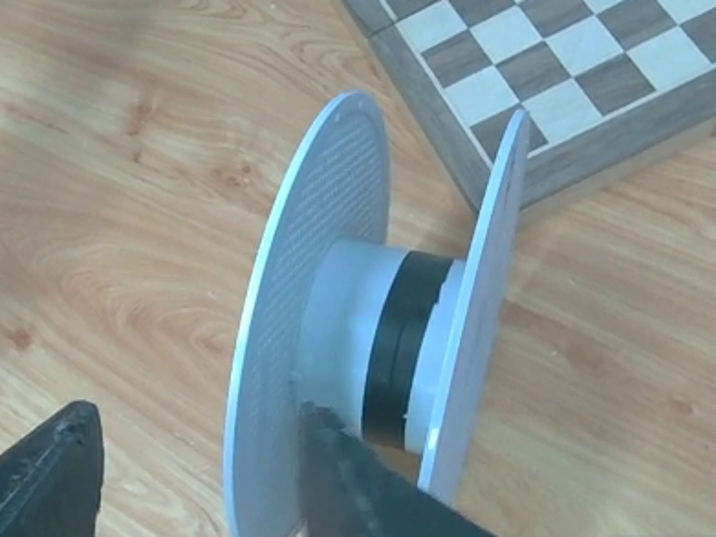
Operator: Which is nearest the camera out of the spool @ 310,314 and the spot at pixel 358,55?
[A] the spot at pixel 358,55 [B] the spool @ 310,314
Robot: [B] the spool @ 310,314
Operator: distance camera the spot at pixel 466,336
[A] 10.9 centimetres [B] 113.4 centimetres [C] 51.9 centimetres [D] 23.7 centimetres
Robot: [D] 23.7 centimetres
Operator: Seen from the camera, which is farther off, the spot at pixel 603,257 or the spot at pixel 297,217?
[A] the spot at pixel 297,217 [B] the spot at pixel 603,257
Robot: [B] the spot at pixel 603,257
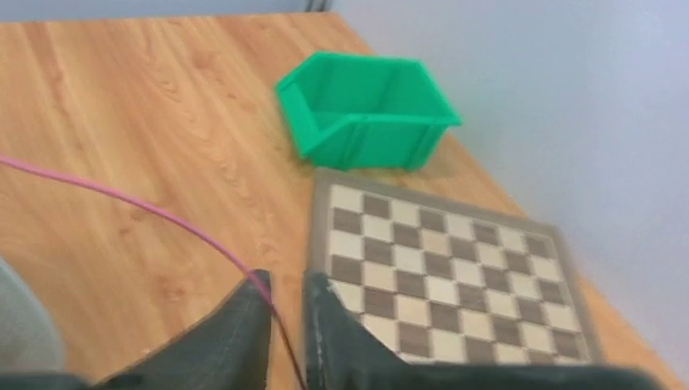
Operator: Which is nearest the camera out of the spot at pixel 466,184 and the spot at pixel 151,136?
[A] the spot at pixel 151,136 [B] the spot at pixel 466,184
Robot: [A] the spot at pixel 151,136
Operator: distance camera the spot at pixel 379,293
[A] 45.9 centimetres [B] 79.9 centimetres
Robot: [A] 45.9 centimetres
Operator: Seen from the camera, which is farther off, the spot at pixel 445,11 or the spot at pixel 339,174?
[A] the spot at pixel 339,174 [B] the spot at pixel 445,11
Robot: [B] the spot at pixel 445,11
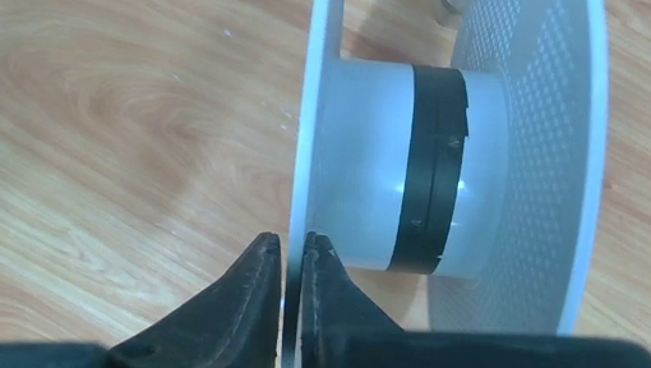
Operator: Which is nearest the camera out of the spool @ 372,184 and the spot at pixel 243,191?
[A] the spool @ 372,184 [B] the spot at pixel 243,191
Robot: [A] the spool @ 372,184
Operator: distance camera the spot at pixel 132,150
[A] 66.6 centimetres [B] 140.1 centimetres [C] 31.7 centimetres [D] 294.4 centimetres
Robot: [C] 31.7 centimetres
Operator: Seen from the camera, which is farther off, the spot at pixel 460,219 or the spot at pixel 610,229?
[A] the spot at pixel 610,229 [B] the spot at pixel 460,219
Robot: [A] the spot at pixel 610,229
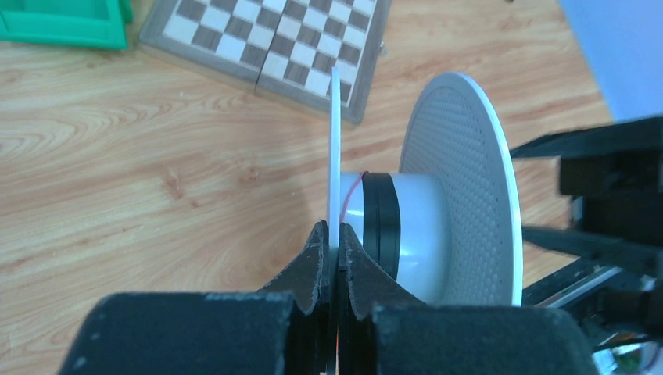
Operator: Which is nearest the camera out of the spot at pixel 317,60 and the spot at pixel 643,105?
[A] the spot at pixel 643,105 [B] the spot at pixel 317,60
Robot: [B] the spot at pixel 317,60
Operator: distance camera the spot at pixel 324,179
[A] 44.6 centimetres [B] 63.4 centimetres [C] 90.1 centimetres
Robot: [A] 44.6 centimetres
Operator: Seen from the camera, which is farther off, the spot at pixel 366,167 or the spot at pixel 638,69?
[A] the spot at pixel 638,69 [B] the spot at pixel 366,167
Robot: [A] the spot at pixel 638,69
